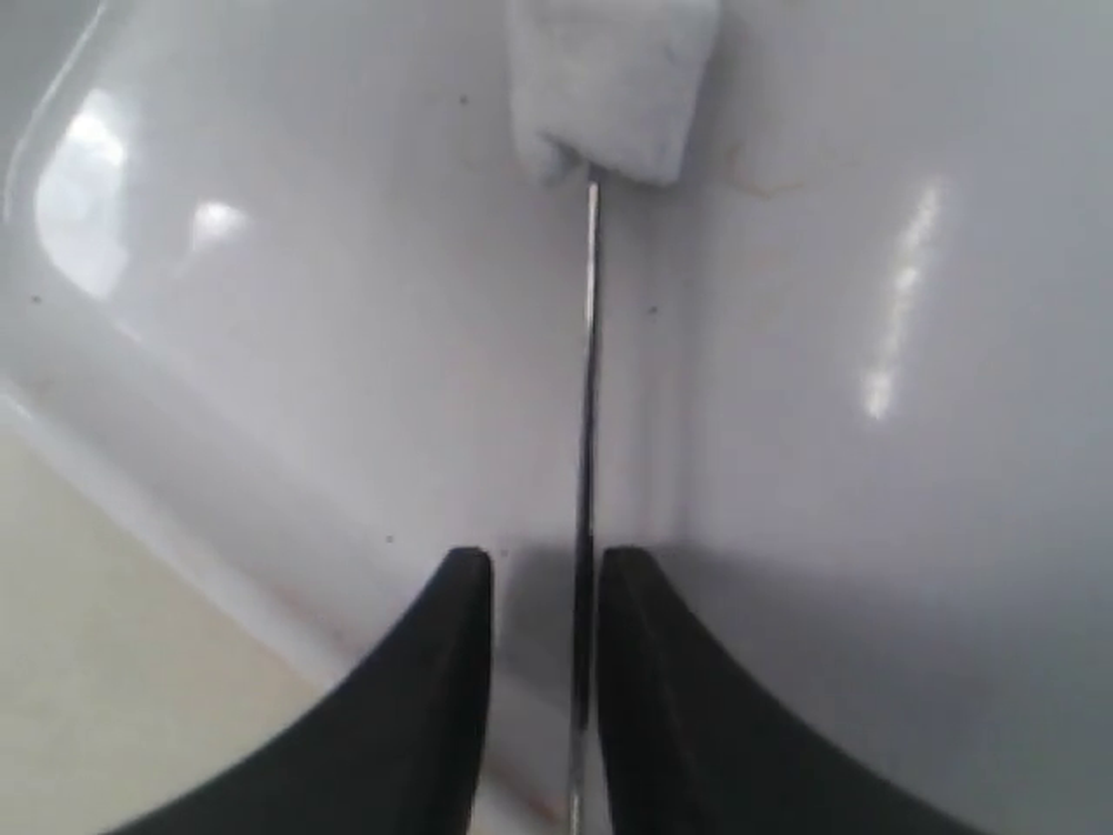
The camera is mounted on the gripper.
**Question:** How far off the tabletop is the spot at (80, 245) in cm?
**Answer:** roughly 0.0 centimeters

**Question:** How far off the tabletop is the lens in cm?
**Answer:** roughly 11.3 centimeters

